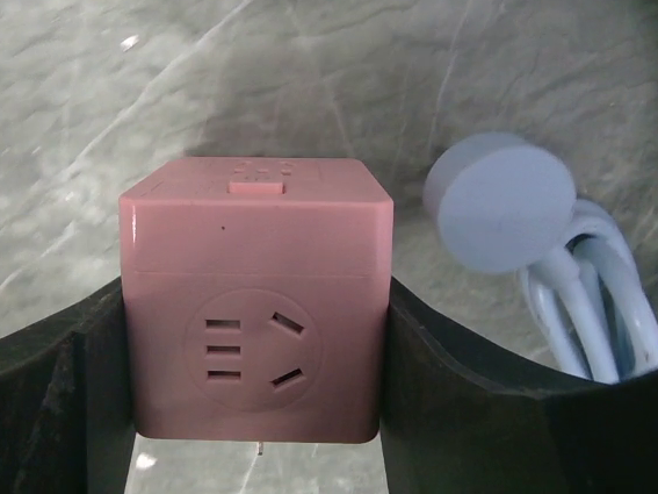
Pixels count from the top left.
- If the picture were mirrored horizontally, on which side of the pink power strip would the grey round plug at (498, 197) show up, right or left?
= left
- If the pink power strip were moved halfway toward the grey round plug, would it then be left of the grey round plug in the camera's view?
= yes
